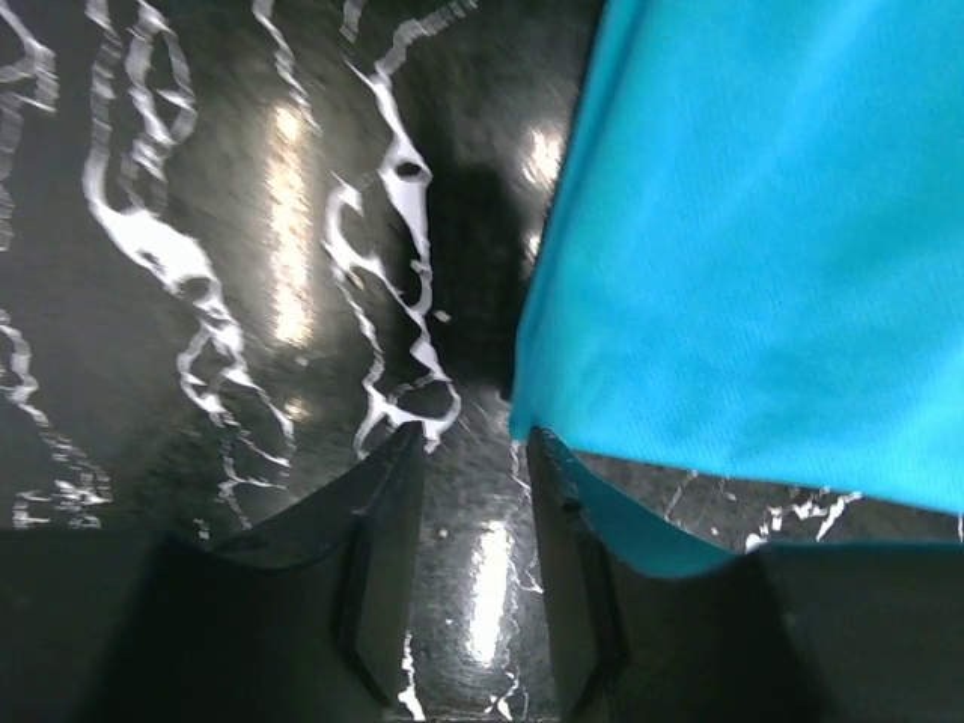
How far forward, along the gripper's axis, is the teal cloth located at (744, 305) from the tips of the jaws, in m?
Something like 0.029 m.
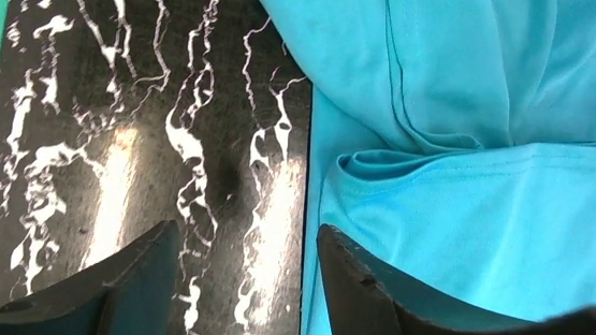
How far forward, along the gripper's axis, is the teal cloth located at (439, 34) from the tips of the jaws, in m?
Something like 0.154 m.
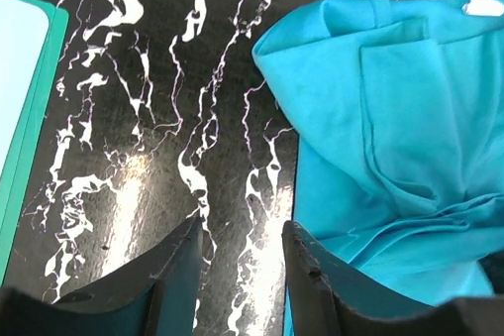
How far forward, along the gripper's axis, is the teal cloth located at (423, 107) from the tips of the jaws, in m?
Something like 0.151 m.
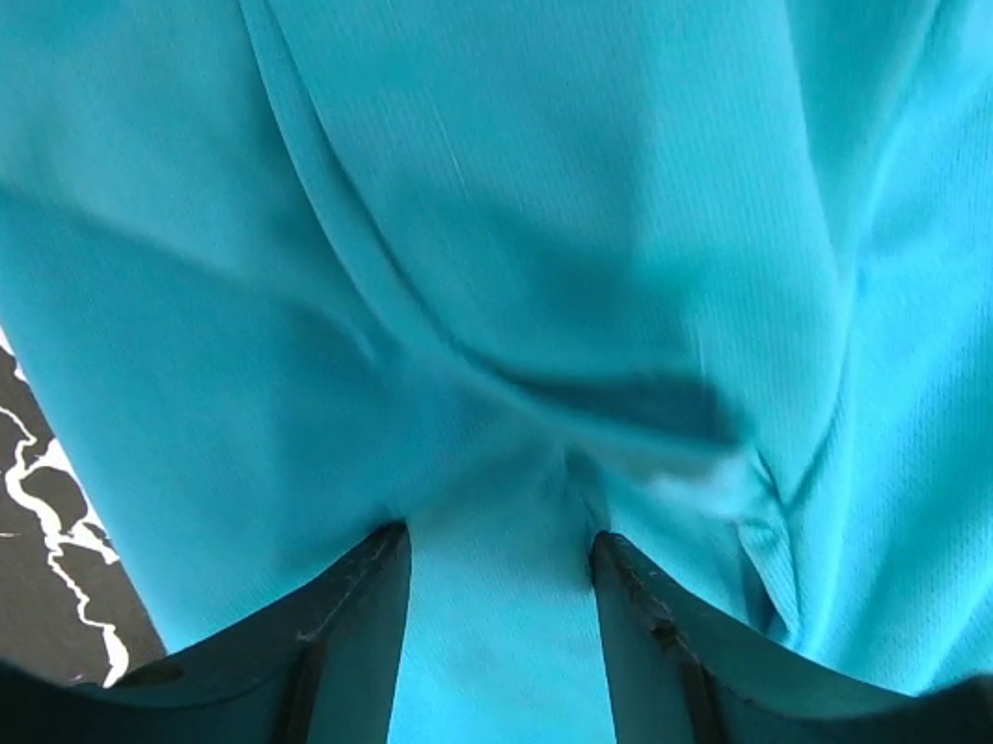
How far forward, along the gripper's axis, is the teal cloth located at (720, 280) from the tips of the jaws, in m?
Something like 0.019 m.
